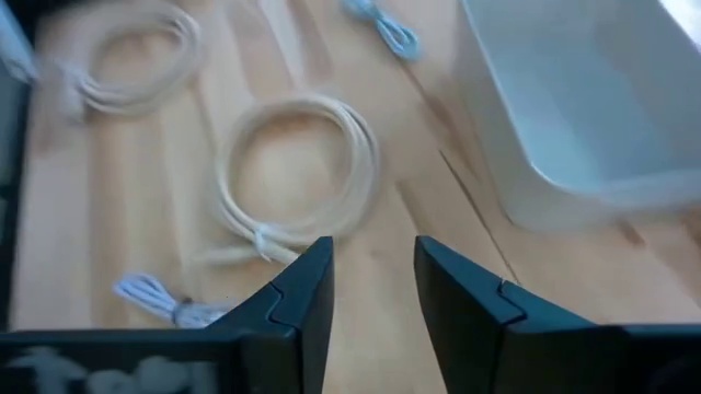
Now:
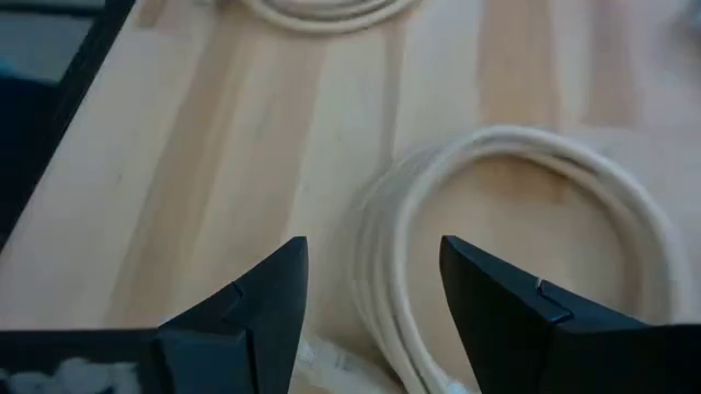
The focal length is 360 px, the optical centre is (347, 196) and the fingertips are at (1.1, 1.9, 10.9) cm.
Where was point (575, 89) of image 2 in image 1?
[297, 65]
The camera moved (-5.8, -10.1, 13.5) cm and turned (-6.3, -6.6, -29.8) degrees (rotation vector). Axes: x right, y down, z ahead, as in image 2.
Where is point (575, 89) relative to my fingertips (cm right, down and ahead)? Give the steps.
Match in image 1: (297, 65)
Lens distortion: small
Corrected for the turn = (297, 65) rotated by (6.3, 6.6, 29.8) degrees = (421, 22)
Parallax in x = 421 − 575 = -154 px
Pixels from centre = 421 − 347 = 74 px
Depth = (focal length × move right − pixels from centre × move ahead) ÷ parallax = (360 × (-5.8) − 74 × 13.5) ÷ (-154) = (-2088 − 999) ÷ (-154) = -3087 ÷ (-154) = 20.0 cm
Right of the camera ≈ 12.8 cm
Down from the camera ≈ -6.1 cm
Offset = (right, down, depth) − fingertips = (12.8, -6.1, 20.0) − (1.1, 1.9, 10.9) = (11.7, -8.0, 9.1) cm
Between the fingers? no
